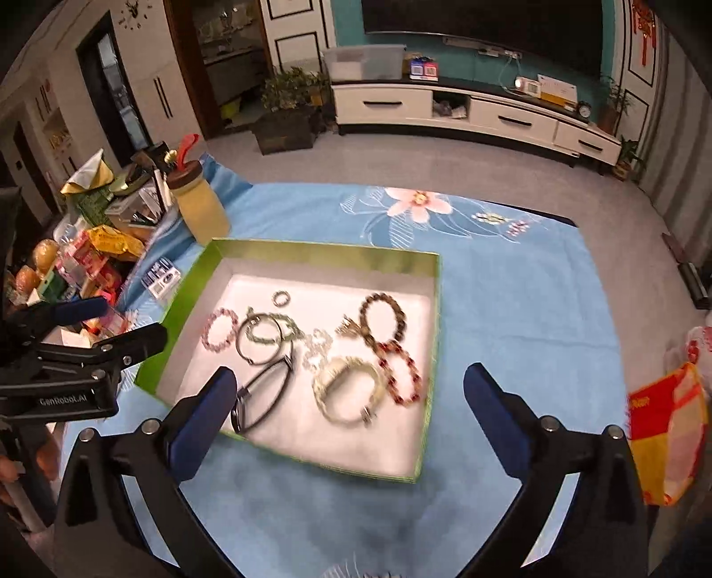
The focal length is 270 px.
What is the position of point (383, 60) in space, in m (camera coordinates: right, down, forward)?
(0.182, -1.322, 1.165)

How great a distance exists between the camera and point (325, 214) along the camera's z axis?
42.5 centimetres

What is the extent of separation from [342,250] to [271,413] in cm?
18.3

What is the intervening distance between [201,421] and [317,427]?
0.184 meters

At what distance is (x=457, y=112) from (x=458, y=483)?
1.824 m

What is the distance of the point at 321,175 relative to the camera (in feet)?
4.462

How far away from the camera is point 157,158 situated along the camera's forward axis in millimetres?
381

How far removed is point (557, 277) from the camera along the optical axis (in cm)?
31.0

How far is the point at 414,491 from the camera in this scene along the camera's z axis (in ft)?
0.631

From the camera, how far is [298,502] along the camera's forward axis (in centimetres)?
19.3

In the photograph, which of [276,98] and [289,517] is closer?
[289,517]

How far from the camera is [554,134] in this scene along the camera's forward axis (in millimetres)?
1176

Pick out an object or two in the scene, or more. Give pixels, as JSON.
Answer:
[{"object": "pale bangle", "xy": [349, 394]}, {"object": "red bead bracelet", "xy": [403, 371]}, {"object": "brown bead bracelet", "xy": [383, 318]}]

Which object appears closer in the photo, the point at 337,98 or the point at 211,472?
the point at 211,472

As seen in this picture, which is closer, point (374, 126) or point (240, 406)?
point (240, 406)

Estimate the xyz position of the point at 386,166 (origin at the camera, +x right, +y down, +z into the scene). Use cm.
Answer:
(18.3, -65.5, 135.8)

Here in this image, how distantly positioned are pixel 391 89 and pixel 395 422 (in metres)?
1.680

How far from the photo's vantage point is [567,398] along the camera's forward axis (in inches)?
8.47
